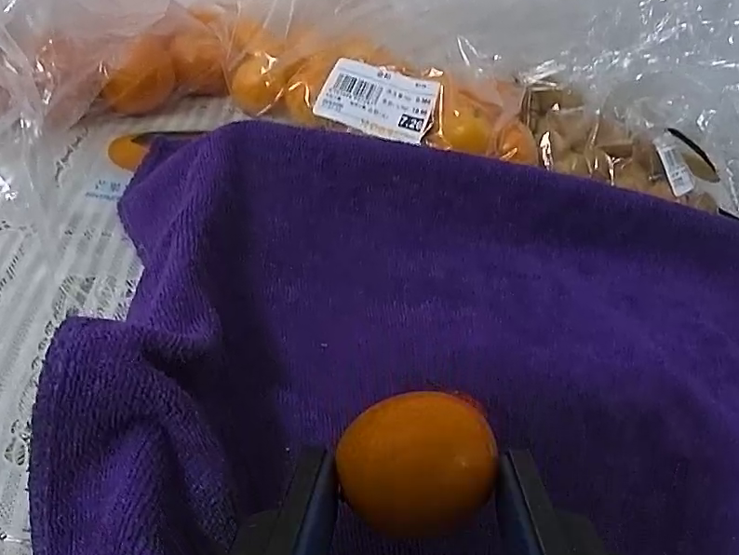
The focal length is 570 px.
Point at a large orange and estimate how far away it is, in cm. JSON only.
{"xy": [416, 465], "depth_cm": 11.0}
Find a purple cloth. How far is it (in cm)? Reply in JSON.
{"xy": [634, 339], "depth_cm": 22.0}
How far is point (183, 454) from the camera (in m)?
0.11
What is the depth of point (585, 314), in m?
0.22
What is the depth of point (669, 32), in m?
0.28
